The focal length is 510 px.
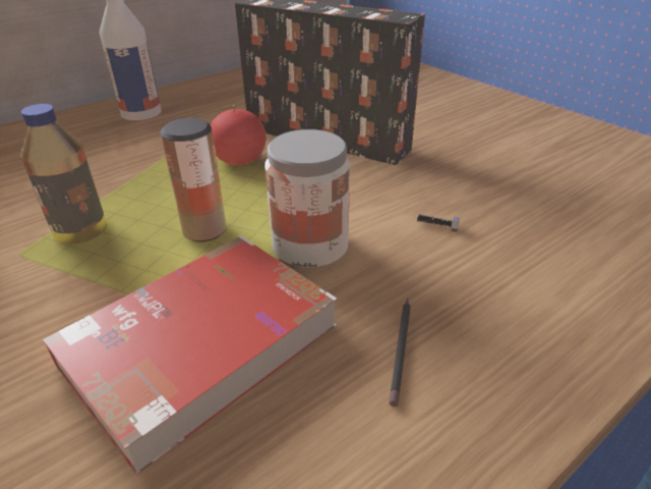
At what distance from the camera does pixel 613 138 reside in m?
0.811

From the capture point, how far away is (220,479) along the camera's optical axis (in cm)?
36.6

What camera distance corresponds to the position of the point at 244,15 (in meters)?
0.739

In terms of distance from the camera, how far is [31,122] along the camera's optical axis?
52.4cm

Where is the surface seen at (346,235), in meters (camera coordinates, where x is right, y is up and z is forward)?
(0.023, 0.009, 0.557)

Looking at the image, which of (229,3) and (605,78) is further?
(229,3)

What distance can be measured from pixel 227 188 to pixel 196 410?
36.8 cm

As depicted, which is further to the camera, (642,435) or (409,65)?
(642,435)

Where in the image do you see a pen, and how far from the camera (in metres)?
(400,356), 0.446 metres

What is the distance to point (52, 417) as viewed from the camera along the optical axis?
0.409 meters

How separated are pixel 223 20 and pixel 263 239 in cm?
69.6

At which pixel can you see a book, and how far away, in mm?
(188,345), 422 mm

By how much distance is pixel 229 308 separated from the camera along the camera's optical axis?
18.00 inches

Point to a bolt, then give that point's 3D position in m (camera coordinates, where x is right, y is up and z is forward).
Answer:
(439, 221), at (0.137, 0.027, 0.610)

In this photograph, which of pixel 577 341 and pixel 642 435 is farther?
pixel 642 435

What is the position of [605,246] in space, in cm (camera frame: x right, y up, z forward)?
(32.1, -0.2, 58.3)

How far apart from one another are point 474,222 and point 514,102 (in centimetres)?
42.3

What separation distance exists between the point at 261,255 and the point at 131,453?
0.223 metres

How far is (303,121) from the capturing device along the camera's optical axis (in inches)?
30.93

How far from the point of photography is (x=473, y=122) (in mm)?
865

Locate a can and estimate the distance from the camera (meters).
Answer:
[194,177], 0.543 meters
